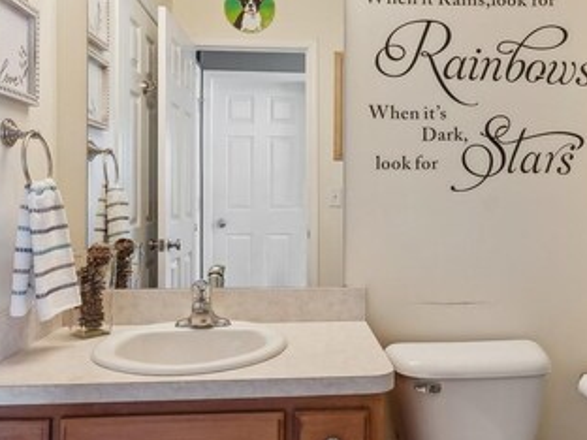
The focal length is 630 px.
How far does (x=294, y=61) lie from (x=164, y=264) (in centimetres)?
74

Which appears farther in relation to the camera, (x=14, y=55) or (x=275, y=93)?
(x=275, y=93)

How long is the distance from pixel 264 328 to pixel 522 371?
740mm

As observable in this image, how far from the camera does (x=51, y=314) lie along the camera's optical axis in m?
1.59

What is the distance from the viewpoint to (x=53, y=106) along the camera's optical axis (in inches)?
77.9

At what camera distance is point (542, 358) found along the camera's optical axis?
5.73 ft

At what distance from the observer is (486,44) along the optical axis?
1.90 meters

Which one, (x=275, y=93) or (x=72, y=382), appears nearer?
(x=72, y=382)

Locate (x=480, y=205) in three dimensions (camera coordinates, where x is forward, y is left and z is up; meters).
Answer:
(1.94, -0.60, 0.04)

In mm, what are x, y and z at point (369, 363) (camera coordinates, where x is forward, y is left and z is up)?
(1481, -185, -338)

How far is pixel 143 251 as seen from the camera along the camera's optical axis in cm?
200

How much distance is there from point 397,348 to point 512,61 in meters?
0.97

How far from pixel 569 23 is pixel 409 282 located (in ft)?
3.23

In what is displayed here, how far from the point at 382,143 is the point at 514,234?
0.52m

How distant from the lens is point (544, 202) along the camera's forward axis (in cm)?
193

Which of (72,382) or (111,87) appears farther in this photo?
(111,87)

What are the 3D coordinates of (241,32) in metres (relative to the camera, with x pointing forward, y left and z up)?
(1.94, 0.15, 0.58)

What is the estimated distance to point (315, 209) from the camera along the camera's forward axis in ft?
6.43

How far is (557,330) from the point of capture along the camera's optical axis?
1943mm

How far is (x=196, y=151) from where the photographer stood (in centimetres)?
198

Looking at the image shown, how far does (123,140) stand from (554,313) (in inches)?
57.5
